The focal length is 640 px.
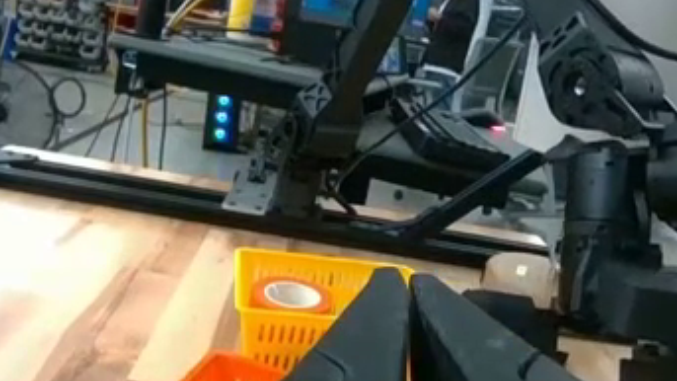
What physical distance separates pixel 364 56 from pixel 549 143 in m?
0.201

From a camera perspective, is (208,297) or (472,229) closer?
(208,297)

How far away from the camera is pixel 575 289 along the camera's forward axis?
15.91 inches

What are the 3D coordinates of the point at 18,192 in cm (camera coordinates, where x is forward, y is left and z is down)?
(72.3, 36.0, 0.2)

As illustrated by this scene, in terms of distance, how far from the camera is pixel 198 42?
3.871 feet

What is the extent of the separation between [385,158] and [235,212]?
353 mm

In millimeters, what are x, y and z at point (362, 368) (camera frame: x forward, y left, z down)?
(71, -3, 20)

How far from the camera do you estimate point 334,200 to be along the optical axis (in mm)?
881

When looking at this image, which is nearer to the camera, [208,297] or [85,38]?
[208,297]

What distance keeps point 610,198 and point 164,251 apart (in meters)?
0.428

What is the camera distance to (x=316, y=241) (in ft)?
2.461

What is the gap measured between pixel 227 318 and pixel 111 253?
6.24 inches

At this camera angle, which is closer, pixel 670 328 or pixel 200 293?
pixel 670 328

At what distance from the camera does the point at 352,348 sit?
7.6cm

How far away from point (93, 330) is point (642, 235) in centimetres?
39.2

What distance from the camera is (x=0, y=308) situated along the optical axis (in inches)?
19.07

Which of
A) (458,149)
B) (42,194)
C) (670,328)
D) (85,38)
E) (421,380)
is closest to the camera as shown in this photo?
(421,380)

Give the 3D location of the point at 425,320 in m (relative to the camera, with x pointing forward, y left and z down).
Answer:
(0.088, -0.012, 0.018)

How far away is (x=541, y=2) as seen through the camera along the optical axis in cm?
46.1

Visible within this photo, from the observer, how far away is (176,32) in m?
1.217

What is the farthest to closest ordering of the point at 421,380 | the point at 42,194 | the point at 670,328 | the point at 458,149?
the point at 458,149 > the point at 42,194 > the point at 670,328 > the point at 421,380

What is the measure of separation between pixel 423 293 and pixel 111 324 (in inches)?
17.67

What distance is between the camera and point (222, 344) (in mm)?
495
